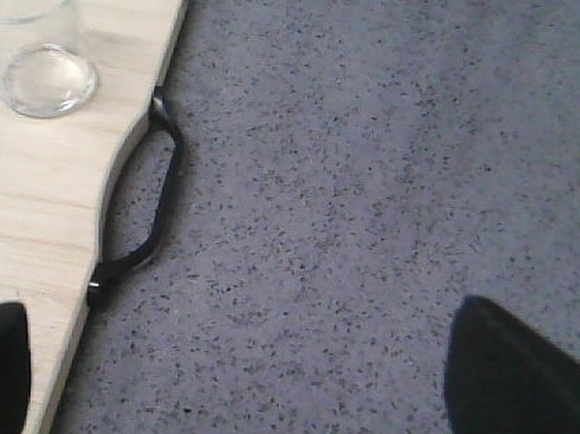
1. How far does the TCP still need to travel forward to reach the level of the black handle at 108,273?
Around 136mm
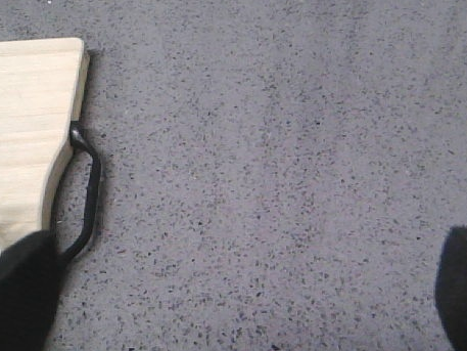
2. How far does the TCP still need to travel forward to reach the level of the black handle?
Around 202mm
